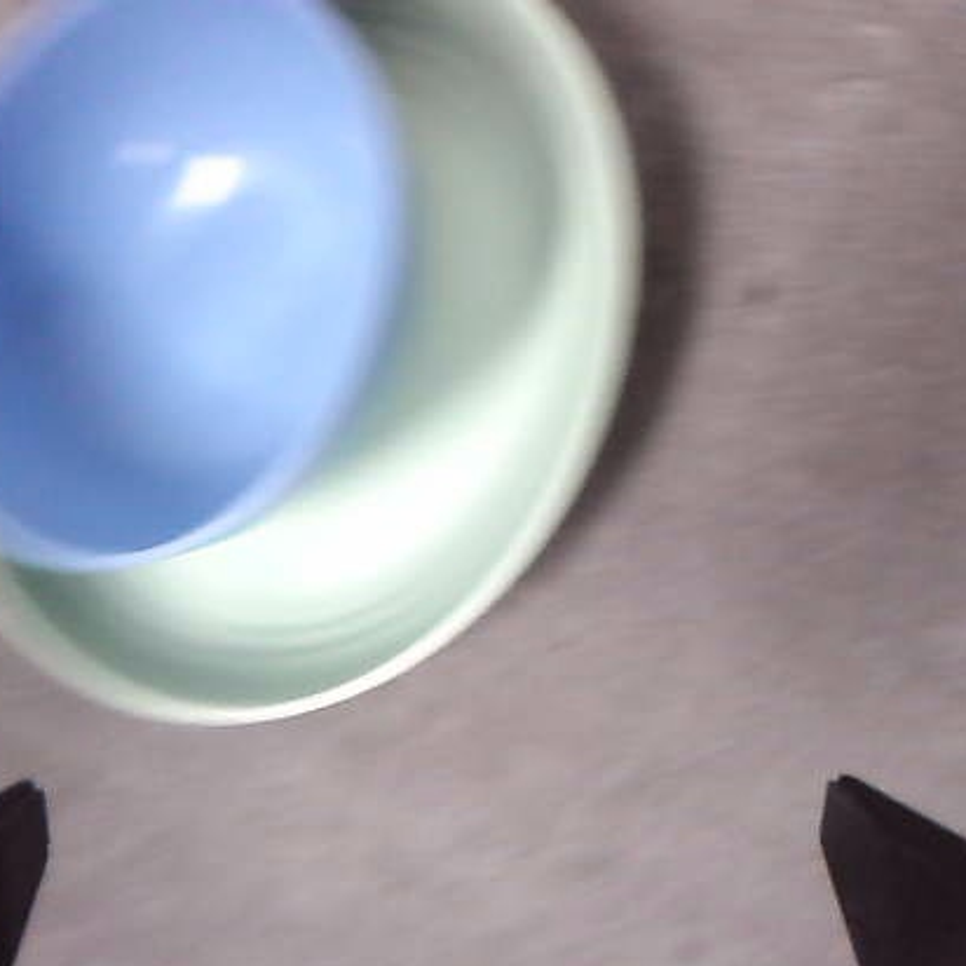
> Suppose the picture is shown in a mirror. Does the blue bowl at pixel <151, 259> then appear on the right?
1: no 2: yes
2
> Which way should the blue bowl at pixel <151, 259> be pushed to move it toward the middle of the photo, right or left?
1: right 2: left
1
